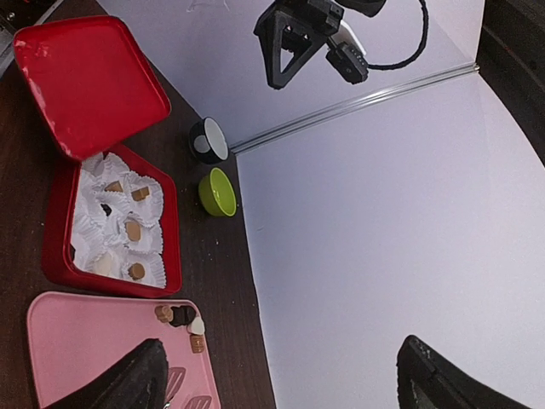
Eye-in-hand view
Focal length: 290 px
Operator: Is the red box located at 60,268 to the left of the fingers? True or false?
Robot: true
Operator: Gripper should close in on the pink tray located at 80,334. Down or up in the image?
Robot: down
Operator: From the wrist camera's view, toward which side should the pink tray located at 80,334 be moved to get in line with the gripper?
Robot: right
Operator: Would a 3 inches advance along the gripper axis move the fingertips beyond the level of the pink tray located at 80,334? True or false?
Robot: false
